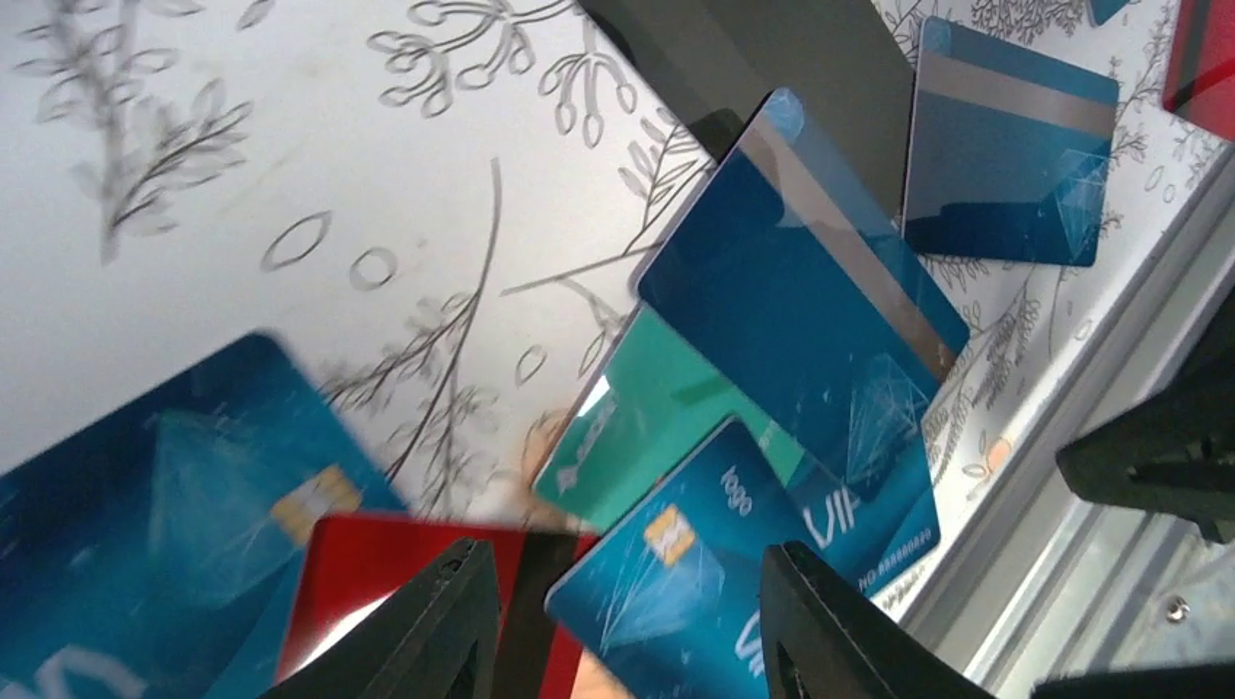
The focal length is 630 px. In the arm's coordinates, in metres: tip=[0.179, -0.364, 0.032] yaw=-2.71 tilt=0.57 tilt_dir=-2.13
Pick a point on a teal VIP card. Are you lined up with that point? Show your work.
Teal VIP card: pixel (661, 396)
Where the gripper would land: (565, 515)
Error right in the image ≈ 0.021 m
Error up in the image ≈ 0.021 m
Image right, in the arm's axes = (cos(yaw), sin(yaw)) = (cos(-2.71), sin(-2.71)) = (-0.908, -0.418)
Image up, in the arm's axes = (-sin(yaw), cos(yaw)) = (0.418, -0.908)
Move = error right × image right + error up × image up = 0.021 × (-0.908, -0.418) + 0.021 × (0.418, -0.908) = (-0.010, -0.028) m
Target = tip + move = (0.179, -0.364) + (-0.010, -0.028) = (0.169, -0.392) m
Distance to move = √((-0.010)² + (-0.028)²) = 0.030 m
Lined up (within 0.02 m)? 0.030 ≥ 0.02, so no
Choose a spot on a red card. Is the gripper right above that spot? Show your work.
Red card: pixel (370, 549)
Where the gripper would land: (565, 515)
Error right in the image ≈ -0.035 m
Error up in the image ≈ 0.002 m
Image right, in the arm's axes = (cos(yaw), sin(yaw)) = (cos(-2.71), sin(-2.71)) = (-0.908, -0.418)
Image up, in the arm's axes = (-sin(yaw), cos(yaw)) = (0.418, -0.908)
Move = error right × image right + error up × image up = -0.035 × (-0.908, -0.418) + 0.002 × (0.418, -0.908) = (0.033, 0.013) m
Target = tip + move = (0.179, -0.364) + (0.033, 0.013) = (0.212, -0.351) m
Distance to move = √(0.033² + 0.013²) = 0.035 m
Lined up (within 0.02 m)? 0.035 ≥ 0.02, so no
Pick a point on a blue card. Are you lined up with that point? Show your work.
Blue card: pixel (1014, 109)
Where the gripper would land: (565, 515)
Error right in the image ≈ 0.126 m
Error up in the image ≈ 0.085 m
Image right, in the arm's axes = (cos(yaw), sin(yaw)) = (cos(-2.71), sin(-2.71)) = (-0.908, -0.418)
Image up, in the arm's axes = (-sin(yaw), cos(yaw)) = (0.418, -0.908)
Move = error right × image right + error up × image up = 0.126 × (-0.908, -0.418) + 0.085 × (0.418, -0.908) = (-0.079, -0.130) m
Target = tip + move = (0.179, -0.364) + (-0.079, -0.130) = (0.100, -0.494) m
Distance to move = √((-0.079)² + (-0.130)²) = 0.152 m
Lined up (within 0.02 m)? 0.152 ≥ 0.02, so no
